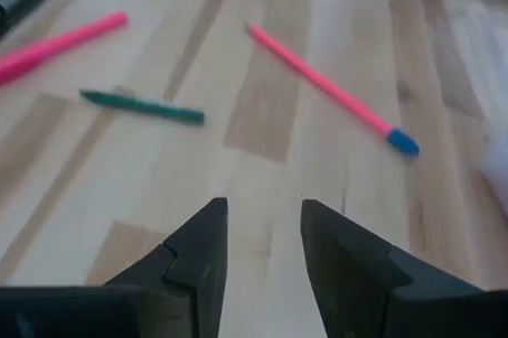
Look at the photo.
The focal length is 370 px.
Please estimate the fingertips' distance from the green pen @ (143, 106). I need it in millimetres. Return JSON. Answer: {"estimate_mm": 171}
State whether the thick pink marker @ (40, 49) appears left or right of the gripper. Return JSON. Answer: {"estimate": "left"}
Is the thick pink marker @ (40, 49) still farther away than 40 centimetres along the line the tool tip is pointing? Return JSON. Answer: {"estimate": false}
